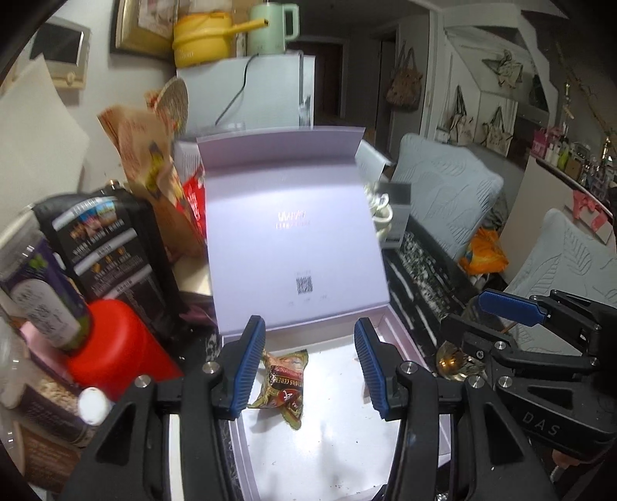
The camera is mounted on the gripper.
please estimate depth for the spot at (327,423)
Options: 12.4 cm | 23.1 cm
23.1 cm

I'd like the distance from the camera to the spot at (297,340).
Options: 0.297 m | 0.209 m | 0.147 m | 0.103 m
0.297 m

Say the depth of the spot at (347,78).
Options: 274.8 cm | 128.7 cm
274.8 cm

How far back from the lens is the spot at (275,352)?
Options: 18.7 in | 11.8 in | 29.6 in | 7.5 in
11.8 in

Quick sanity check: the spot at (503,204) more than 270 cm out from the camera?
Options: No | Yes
No

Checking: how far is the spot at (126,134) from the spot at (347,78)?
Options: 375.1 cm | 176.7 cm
375.1 cm

